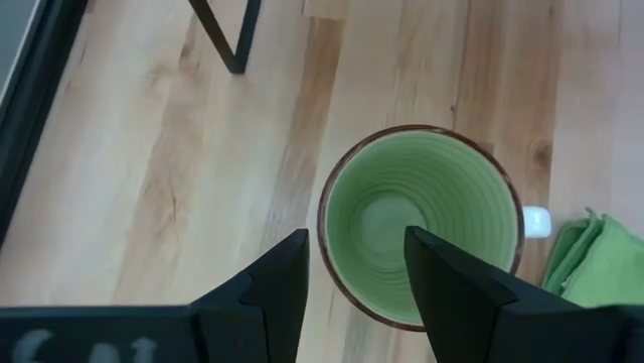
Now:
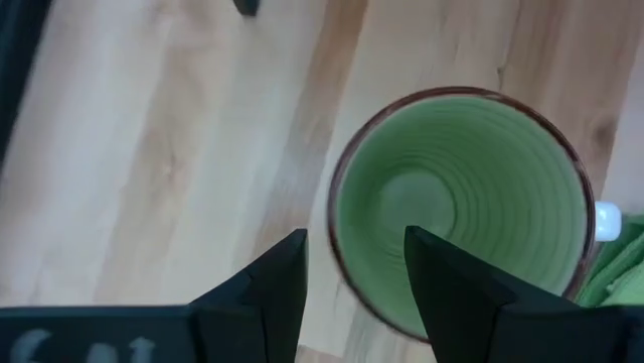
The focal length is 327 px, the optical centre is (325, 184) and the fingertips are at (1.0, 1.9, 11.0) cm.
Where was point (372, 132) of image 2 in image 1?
[348, 164]
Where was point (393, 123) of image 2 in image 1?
[365, 156]
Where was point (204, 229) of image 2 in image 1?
[205, 260]
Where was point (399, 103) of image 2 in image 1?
[368, 139]
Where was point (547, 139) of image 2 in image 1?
[484, 162]
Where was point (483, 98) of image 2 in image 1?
[432, 132]
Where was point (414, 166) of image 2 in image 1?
[387, 192]
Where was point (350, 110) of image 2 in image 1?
[329, 148]
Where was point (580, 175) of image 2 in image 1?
[509, 184]
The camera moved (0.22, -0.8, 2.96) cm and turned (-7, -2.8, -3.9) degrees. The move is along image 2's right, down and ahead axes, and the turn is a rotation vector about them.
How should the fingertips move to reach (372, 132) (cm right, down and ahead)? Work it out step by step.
Match in image 1: (348, 164)
Lens distortion: small
Without the rotation = (348, 164) rotated by (7, 2.8, 3.9) degrees = (367, 125)
Disparity in y = 125 - 132 = -7 px, too small to triangulate
Depth ~ 11.4 cm
Right of the camera = (x - centre x) * depth / focal length = (372 - 325) * 11.4 / 327 = 1.6 cm
Down from the camera = (y - centre y) * depth / focal length = (132 - 184) * 11.4 / 327 = -1.8 cm
From the fingertips = (right, down, depth) - fingertips = (1.6, -1.8, 11.4) - (1.0, 1.9, 11.0) = (0.6, -3.7, 0.4) cm
Between the fingers? no
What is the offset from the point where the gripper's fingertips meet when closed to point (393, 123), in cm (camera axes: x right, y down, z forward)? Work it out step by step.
Match in image 1: (365, 156)
Lens distortion: small
Without the rotation = (365, 156) rotated by (7, 2.8, 3.9) degrees = (385, 118)
Disparity in x = 385 - 393 = -8 px, too small to triangulate
Depth ~ 12.2 cm
Right of the camera = (x - centre x) * depth / focal length = (393 - 325) * 12.2 / 327 = 2.5 cm
Down from the camera = (y - centre y) * depth / focal length = (123 - 184) * 12.2 / 327 = -2.3 cm
From the fingertips = (right, down, depth) - fingertips = (2.5, -2.3, 12.2) - (1.0, 1.9, 11.0) = (1.5, -4.2, 1.2) cm
Between the fingers? no
